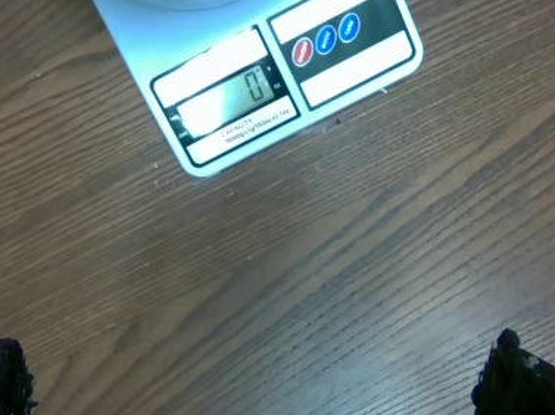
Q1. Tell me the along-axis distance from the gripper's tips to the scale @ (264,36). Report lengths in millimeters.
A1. 204mm

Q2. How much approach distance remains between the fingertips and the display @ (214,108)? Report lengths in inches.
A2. 8in

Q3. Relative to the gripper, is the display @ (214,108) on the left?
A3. Yes

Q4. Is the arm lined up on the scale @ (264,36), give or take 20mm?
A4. No

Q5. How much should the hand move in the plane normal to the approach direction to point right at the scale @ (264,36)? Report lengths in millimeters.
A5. Right: 1mm, then up: 37mm

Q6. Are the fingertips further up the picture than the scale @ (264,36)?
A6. No

